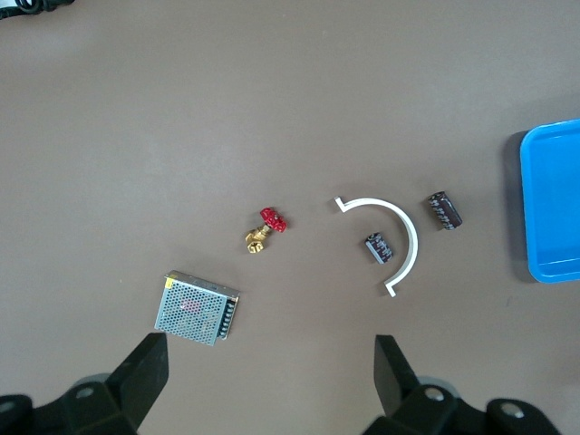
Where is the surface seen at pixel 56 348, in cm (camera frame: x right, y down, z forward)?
(-45.1, 24.3, 66.5)

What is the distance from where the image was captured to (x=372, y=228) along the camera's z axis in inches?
24.22

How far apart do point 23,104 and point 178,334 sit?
48.1cm

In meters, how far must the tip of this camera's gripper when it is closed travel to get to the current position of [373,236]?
0.459

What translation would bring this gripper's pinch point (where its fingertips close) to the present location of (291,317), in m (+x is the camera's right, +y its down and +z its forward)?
(0.008, 0.114, 0.478)

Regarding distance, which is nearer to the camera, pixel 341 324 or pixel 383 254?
pixel 383 254

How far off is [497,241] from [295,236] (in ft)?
1.163

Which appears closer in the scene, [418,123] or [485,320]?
[418,123]

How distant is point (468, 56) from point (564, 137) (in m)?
0.210

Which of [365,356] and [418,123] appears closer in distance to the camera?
[418,123]

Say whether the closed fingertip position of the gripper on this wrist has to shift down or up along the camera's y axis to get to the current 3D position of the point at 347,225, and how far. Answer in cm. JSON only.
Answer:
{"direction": "up", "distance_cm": 5.5}

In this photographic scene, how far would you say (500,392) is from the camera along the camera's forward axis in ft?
2.138

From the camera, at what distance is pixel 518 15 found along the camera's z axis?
21.98 inches

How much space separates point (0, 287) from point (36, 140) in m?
0.285

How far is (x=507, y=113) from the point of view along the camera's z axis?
580 mm

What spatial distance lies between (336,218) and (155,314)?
37.7 cm

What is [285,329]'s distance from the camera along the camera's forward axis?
646 millimetres

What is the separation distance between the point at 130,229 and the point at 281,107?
34.3 centimetres

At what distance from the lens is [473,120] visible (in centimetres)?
58.4

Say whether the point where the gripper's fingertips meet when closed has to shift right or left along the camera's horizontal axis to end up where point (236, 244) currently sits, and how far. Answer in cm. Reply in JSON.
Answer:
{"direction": "left", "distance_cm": 9.1}

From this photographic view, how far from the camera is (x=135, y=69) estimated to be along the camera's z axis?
0.586m

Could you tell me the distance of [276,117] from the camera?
592mm

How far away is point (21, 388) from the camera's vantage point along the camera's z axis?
0.679 metres

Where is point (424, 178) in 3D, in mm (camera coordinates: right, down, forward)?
(225, -72, 600)

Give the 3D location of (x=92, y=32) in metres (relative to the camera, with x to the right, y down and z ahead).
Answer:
(-0.333, -0.315, 0.580)
